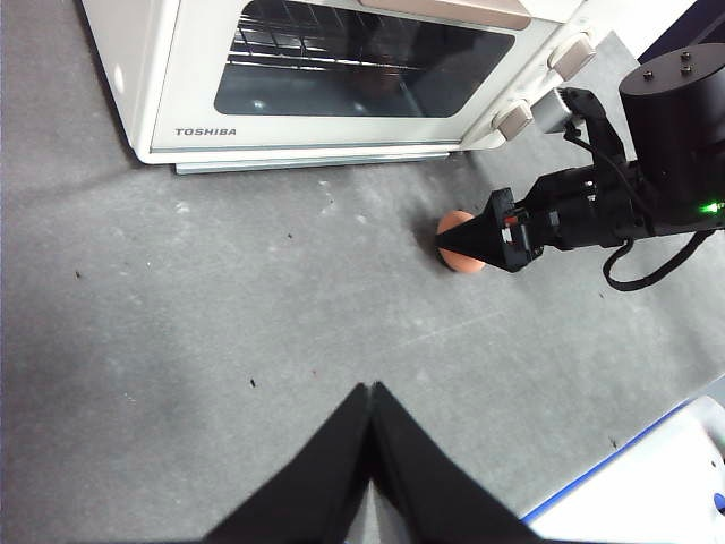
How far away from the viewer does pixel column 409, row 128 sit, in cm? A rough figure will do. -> Roughly 45 cm.
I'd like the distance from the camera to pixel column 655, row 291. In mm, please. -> Roughly 605 mm.
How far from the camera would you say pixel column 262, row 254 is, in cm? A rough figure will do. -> Roughly 38 cm.
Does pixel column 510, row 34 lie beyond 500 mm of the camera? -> No.
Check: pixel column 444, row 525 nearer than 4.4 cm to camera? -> No.
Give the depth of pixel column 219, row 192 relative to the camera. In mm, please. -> Roughly 390 mm.
